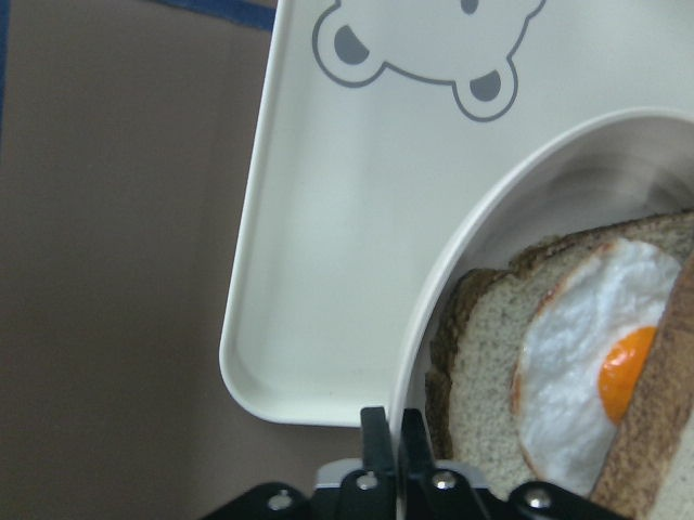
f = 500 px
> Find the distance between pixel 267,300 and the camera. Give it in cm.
Roughly 23.0 centimetres from the viewpoint.
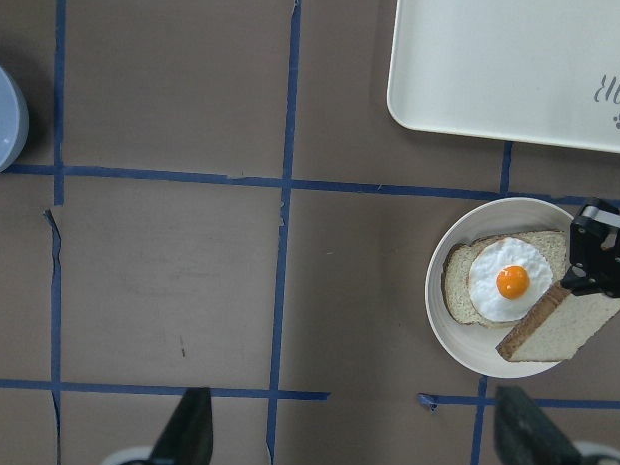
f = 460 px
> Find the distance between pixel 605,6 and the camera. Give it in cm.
Roughly 49.8 centimetres from the viewpoint.
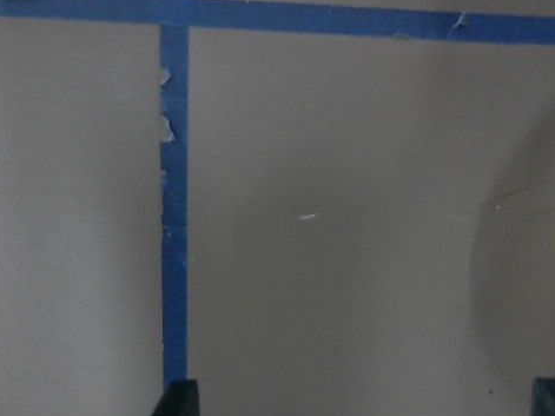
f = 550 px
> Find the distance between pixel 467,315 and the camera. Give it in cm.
Roughly 20.8 centimetres from the viewpoint.
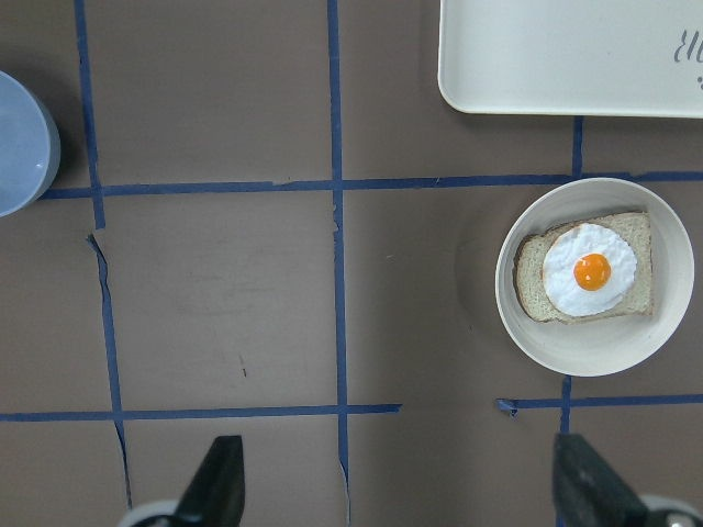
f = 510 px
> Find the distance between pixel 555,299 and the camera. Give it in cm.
Roughly 50.6 centimetres from the viewpoint.
